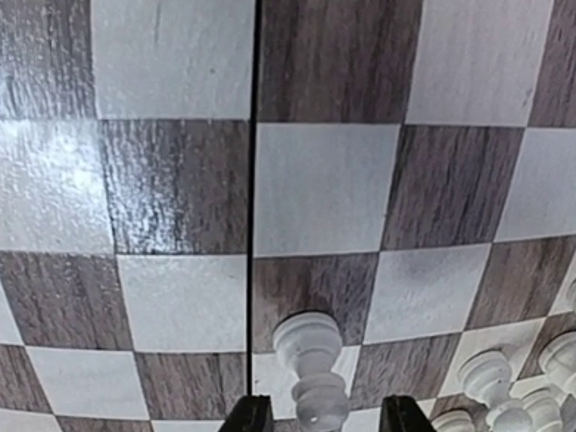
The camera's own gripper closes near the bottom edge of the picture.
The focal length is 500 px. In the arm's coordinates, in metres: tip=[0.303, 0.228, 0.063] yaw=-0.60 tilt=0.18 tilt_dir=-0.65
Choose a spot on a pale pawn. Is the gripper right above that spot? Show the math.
Pale pawn: at (314, 366)
Going straight down, the gripper lands at: (324, 413)
Error right in the picture ~ 0.000 m
Error up in the picture ~ 0.001 m
Picture right, in the arm's axes = (cos(yaw), sin(yaw)) = (cos(-0.60), sin(-0.60)) = (0.825, -0.565)
Picture up, in the arm's axes = (-sin(yaw), cos(yaw)) = (0.565, 0.825)
Move = error right * picture right + error up * picture up = 0.000 * (0.825, -0.565) + 0.001 * (0.565, 0.825) = (0.001, 0.001) m
Goal = tip + move = (0.303, 0.228) + (0.001, 0.001) = (0.304, 0.229) m
Distance to move = sqrt(0.001**2 + 0.001**2) = 0.001 m
Lined up (within 0.02 m)? 0.001 < 0.02, so yes
